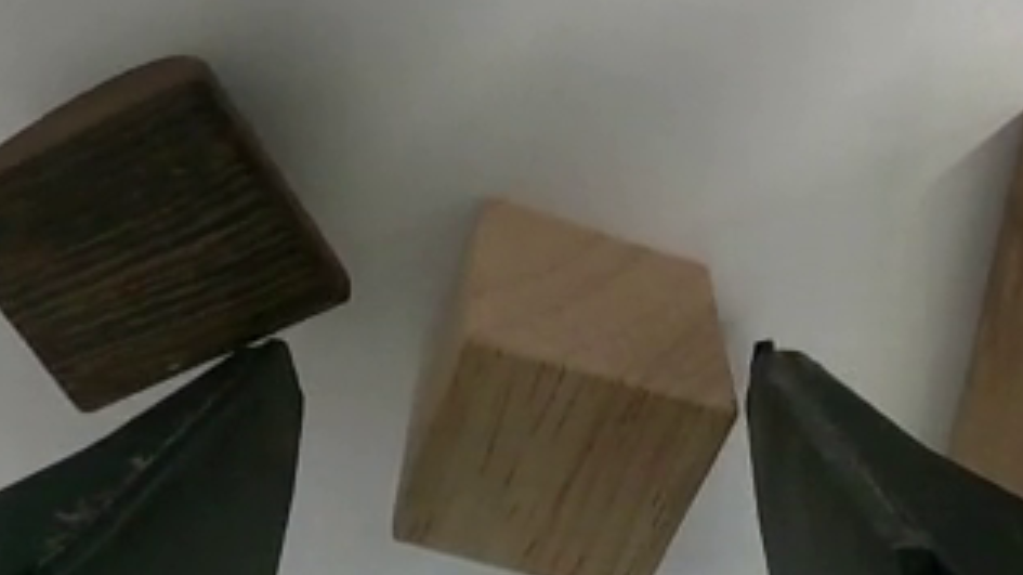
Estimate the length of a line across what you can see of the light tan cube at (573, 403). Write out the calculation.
Physical span ≈ 3.9 cm
Opposite edges: (518, 572), (626, 242)
Span in the image = √((626 - 518)² + (572 - 242)²) = 347 px
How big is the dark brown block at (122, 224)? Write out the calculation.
Physical span ≈ 3.1 cm
Opposite edges: (50, 115), (212, 359)
Span in the image = √((212 - 50)² + (359 - 115)²) = 293 px
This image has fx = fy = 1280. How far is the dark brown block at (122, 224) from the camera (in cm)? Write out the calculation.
Depth = focal length × physical span / span in the image = 1280 × 3.1 / 293 = 13.5 cm
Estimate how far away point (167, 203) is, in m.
0.132
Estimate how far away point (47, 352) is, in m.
0.140
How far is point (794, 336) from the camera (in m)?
0.160
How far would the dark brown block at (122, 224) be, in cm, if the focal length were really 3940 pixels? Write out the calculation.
Depth = focal length × physical span / span in the image = 3940 × 3.1 / 293 = 41.7 cm
